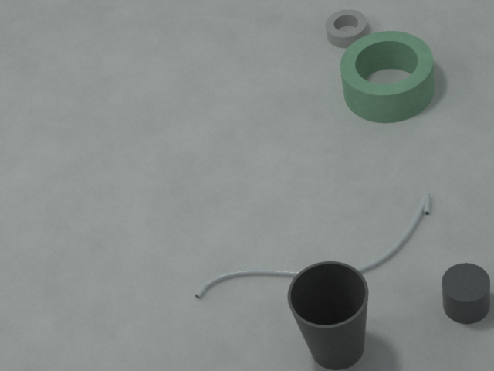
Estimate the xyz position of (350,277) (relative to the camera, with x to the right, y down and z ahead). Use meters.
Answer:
(0.104, 0.091, 1.146)

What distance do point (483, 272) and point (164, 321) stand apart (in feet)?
1.136

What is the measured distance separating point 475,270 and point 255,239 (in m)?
0.259

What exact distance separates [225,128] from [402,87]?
22.6cm

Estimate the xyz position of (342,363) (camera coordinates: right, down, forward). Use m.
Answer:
(0.097, 0.181, 1.164)

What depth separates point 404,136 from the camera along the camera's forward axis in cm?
137.2

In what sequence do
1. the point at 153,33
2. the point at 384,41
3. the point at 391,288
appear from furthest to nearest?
1. the point at 153,33
2. the point at 384,41
3. the point at 391,288

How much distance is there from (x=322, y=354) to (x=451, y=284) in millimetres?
152

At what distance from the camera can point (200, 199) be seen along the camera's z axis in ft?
4.454

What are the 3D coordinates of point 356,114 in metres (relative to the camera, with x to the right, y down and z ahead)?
(0.134, -0.087, 1.407)

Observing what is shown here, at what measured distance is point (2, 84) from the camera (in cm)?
154.8

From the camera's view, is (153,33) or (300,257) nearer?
(300,257)

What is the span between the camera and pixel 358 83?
1374mm

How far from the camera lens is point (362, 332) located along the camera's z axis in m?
1.142

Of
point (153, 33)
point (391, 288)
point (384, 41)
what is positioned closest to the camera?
point (391, 288)

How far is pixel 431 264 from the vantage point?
48.94 inches

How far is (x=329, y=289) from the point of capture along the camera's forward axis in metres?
1.171

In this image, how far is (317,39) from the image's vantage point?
1508 millimetres

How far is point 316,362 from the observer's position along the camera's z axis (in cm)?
118.3

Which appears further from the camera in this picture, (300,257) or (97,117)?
(97,117)

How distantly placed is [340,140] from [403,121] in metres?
0.080

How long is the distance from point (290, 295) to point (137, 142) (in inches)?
15.40
